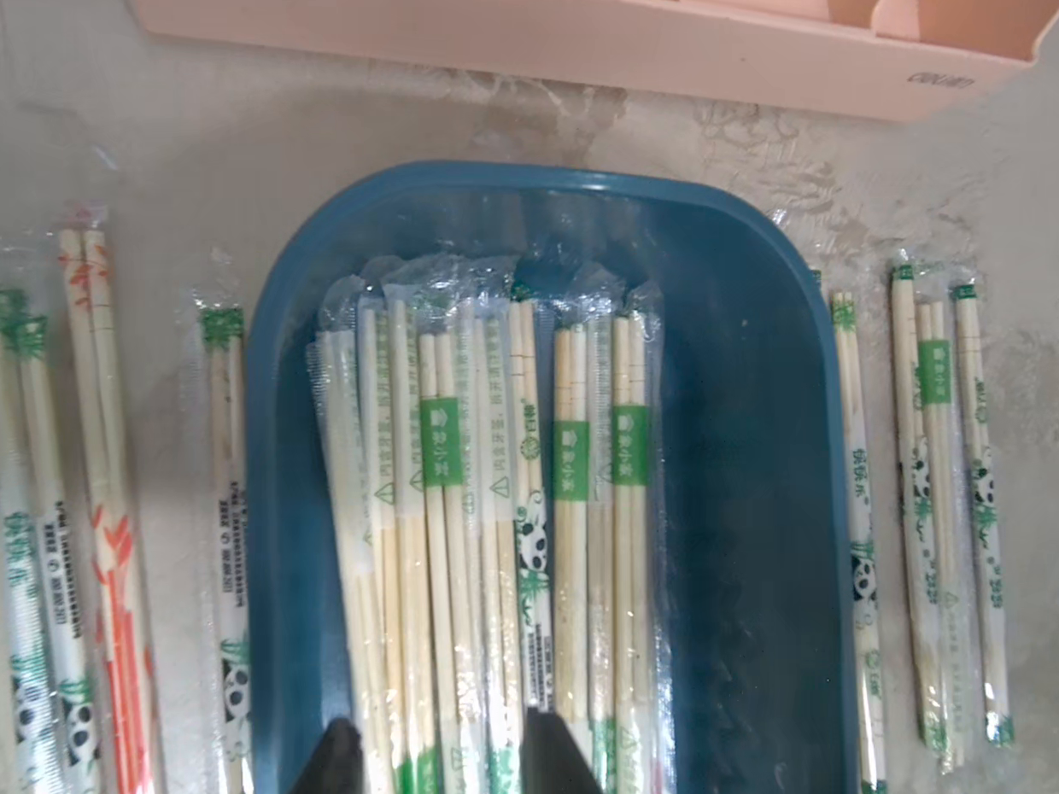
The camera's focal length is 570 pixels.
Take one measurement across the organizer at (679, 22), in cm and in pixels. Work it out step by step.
Actual size ≈ 31.6 cm
Opposite edges: (142, 22), (1052, 22)
Size in the image = 1052 − 142 = 910 px
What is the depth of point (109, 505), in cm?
16.8
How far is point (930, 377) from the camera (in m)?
0.245
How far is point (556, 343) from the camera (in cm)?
20.2
